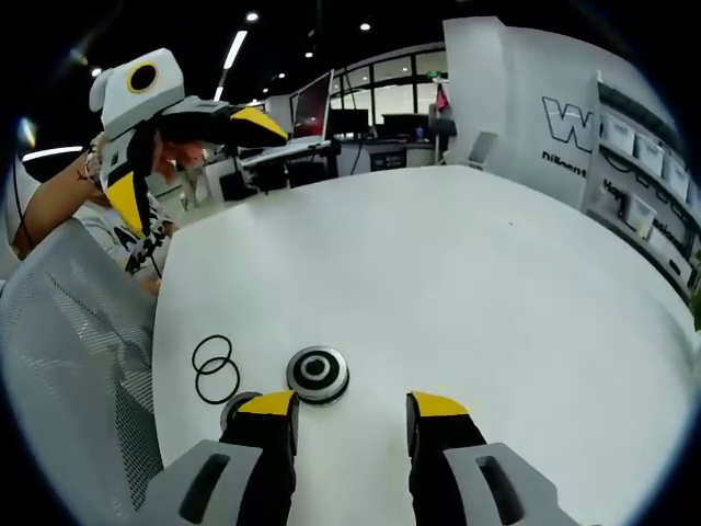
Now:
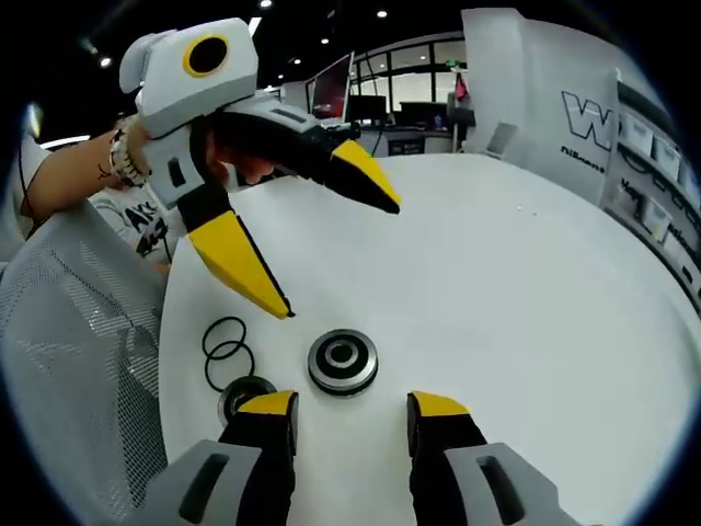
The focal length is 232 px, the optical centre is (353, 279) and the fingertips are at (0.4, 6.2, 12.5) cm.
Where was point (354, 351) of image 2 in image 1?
[326, 365]
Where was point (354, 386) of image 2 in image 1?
[327, 396]
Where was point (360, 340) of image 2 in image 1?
[332, 355]
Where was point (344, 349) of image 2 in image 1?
[317, 363]
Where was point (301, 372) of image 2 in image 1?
[282, 384]
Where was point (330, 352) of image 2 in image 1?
[305, 366]
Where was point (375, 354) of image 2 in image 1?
[345, 368]
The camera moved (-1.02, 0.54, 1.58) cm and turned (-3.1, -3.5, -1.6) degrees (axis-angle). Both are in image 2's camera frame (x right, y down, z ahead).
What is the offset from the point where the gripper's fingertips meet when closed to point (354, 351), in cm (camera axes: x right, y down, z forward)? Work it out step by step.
Same point in image 1: (326, 365)
Lens distortion: too large to triangulate
Depth by eye ≈ 13.2 cm
Right of the camera = (x − centre x) × depth ÷ focal length = (354 − 353) × 13.2 ÷ 232 = 0.1 cm
Down from the camera = (y − centre y) × depth ÷ focal length = (351 − 279) × 13.2 ÷ 232 = 4.1 cm
Offset = (right, down, depth) − fingertips = (0.1, 4.1, 13.2) − (0.4, 6.2, 12.5) = (-0.3, -2.1, 0.7) cm
Would closing now pinch that exact spot? no
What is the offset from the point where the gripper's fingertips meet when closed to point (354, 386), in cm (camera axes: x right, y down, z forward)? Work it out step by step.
Same point in image 1: (327, 396)
Lens distortion: too large to triangulate
Depth by eye ≈ 11.9 cm
Right of the camera ≈ 0.0 cm
Down from the camera ≈ 5.9 cm
Offset = (right, down, depth) − fingertips = (0.0, 5.9, 11.9) − (0.4, 6.2, 12.5) = (-0.4, -0.3, -0.6) cm
Would closing now pinch that exact spot? yes
